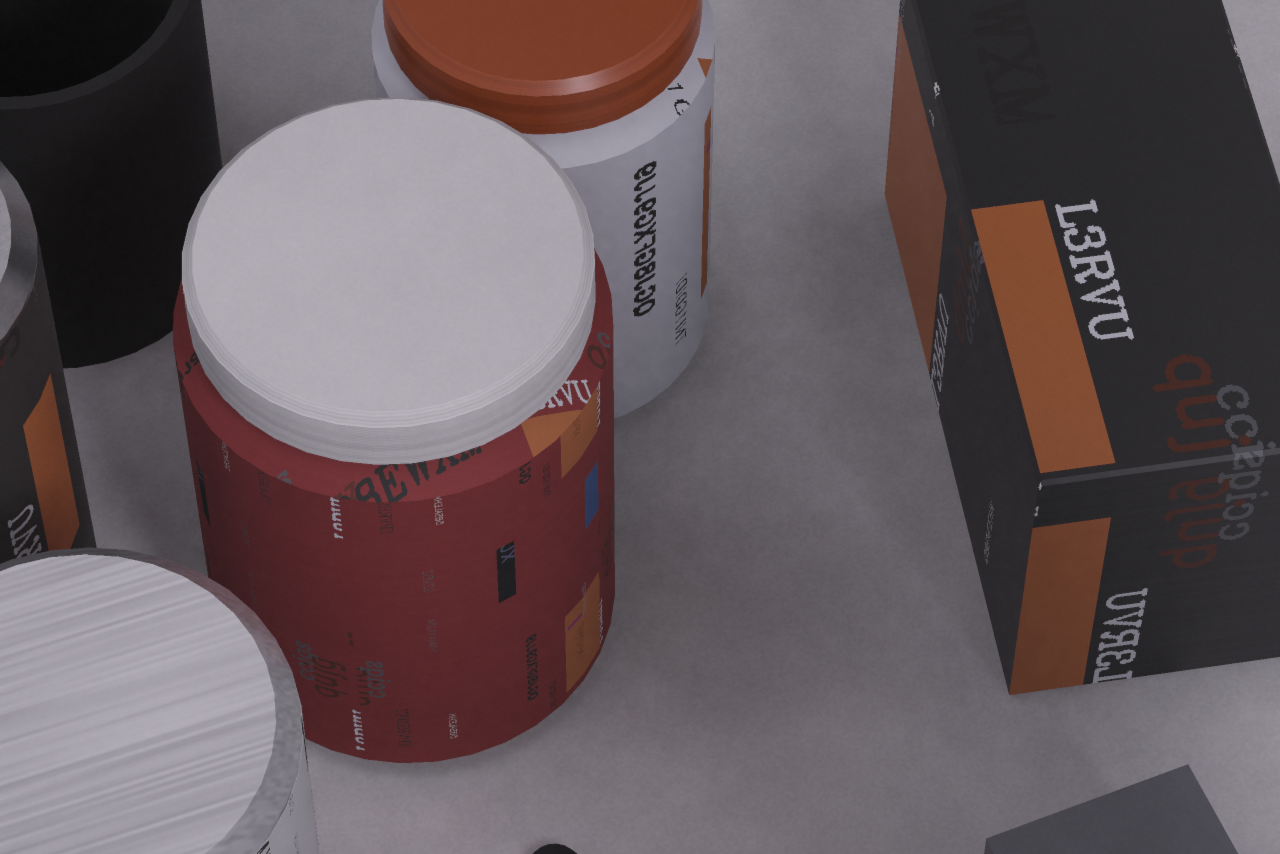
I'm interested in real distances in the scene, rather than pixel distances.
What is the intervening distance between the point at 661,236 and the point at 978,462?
7.5 cm

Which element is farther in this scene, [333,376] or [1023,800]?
[1023,800]

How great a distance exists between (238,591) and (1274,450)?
0.624 ft

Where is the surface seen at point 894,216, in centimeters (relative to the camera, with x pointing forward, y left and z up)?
(88.3, -5.3, 4.4)

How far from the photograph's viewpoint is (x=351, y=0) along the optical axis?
923 mm

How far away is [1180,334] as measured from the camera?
2.565 ft

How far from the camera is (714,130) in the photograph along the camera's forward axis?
903mm

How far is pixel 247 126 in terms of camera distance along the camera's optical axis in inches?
35.56

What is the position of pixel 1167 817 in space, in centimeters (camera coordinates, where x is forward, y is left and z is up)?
(76.4, -9.4, -7.0)

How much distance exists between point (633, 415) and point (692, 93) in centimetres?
9.2

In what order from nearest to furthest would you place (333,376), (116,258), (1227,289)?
(333,376), (1227,289), (116,258)

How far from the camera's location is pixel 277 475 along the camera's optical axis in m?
0.738

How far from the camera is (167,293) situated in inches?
33.96

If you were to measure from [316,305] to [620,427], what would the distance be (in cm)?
13.7

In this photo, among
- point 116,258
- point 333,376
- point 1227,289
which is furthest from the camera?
point 116,258

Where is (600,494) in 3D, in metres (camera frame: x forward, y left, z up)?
(0.779, 0.007, -0.012)

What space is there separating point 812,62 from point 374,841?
0.685 ft

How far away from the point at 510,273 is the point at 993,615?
14.3 cm

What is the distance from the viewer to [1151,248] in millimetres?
793

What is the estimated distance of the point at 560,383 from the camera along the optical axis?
0.739 m

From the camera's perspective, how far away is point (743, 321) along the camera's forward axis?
875 millimetres

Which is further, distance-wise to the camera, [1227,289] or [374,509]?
[1227,289]
